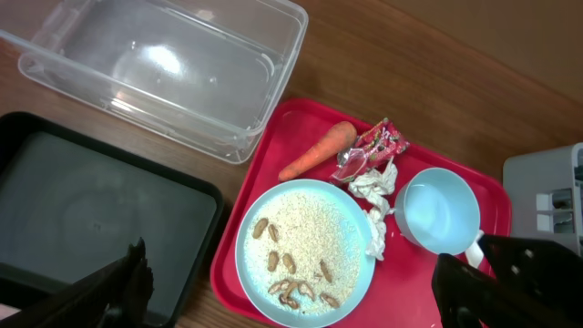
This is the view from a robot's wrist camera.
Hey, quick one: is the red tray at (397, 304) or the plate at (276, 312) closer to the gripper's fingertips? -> The plate.
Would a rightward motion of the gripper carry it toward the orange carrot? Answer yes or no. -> Yes.
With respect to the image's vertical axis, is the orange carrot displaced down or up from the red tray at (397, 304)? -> Up.
